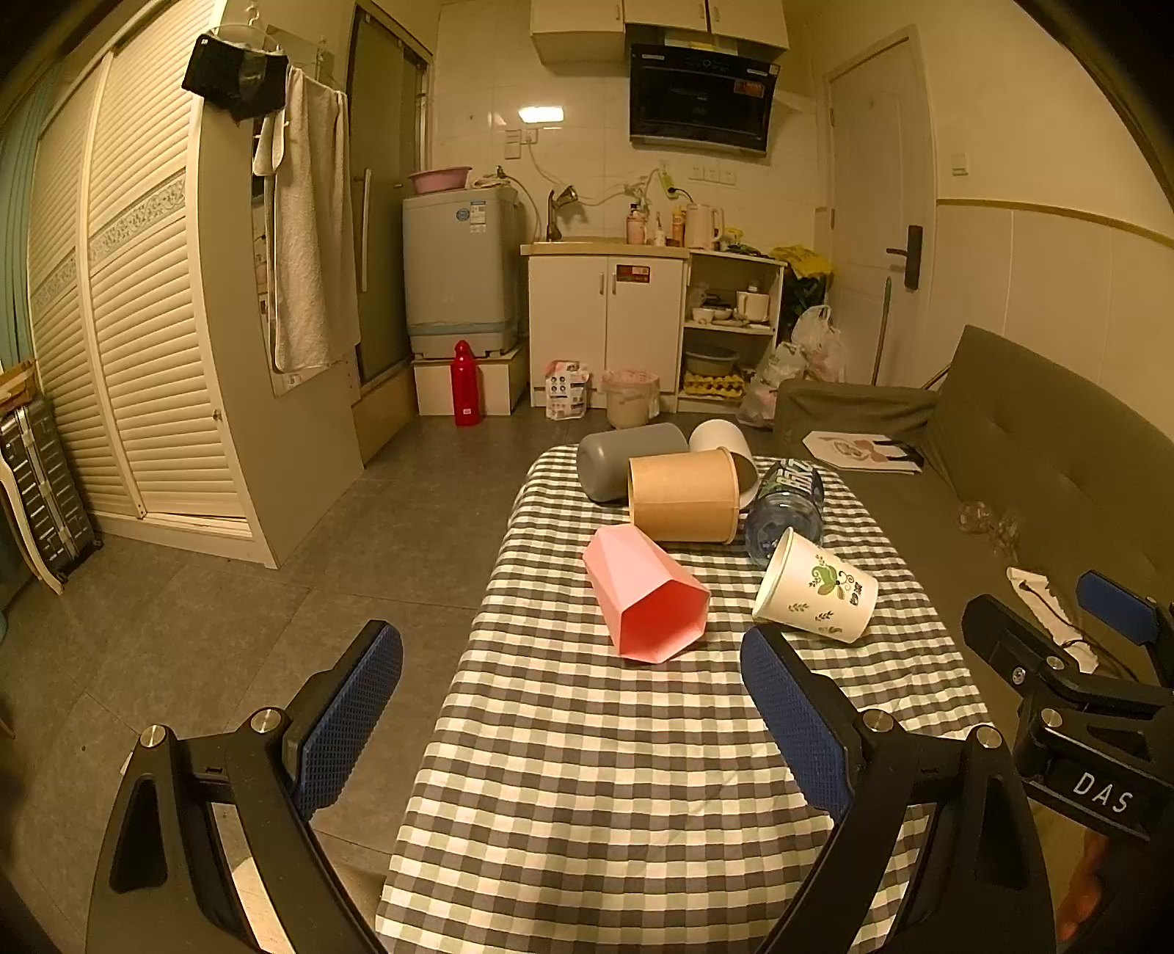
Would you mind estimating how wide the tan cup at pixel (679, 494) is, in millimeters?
Just about 91 mm.
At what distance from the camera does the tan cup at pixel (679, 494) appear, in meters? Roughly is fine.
Estimated at 0.36 m.
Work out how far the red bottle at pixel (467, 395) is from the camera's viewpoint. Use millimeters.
I'd say 1945 mm.
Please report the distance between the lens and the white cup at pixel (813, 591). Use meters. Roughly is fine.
Estimated at 0.27 m.
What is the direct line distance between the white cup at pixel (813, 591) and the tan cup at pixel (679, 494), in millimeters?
Estimated: 135 mm.
